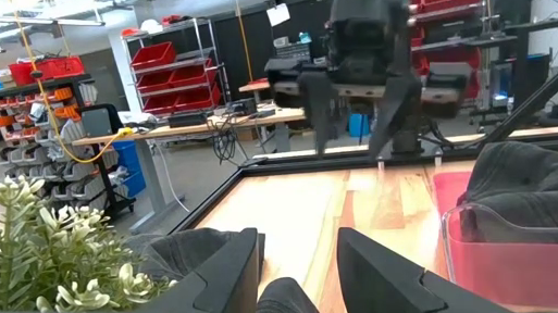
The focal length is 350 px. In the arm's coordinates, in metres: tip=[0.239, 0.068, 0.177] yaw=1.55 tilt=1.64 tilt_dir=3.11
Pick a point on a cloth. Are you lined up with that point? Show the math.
Cloth: pixel (536, 185)
Where the gripper would land if lowered straight down: below the picture
Error right in the picture ≈ 0.264 m
Error up in the picture ≈ 0.257 m
Picture right, in the arm's axes = (cos(yaw), sin(yaw)) = (cos(1.55), sin(1.55)) = (0.021, 1.000)
Picture up, in the arm's axes = (-sin(yaw), cos(yaw)) = (-1.000, 0.021)
Move = error right · picture right + error up · picture up = 0.264 · (0.021, 1.000) + 0.257 · (-1.000, 0.021) = (-0.251, 0.269) m
Goal = tip + move = (0.239, 0.068) + (-0.251, 0.269) = (-0.012, 0.337) m
Distance to move = √((-0.251)² + 0.269²) = 0.368 m
Lined up (within 0.02 m)? 0.368 ≥ 0.02, so no
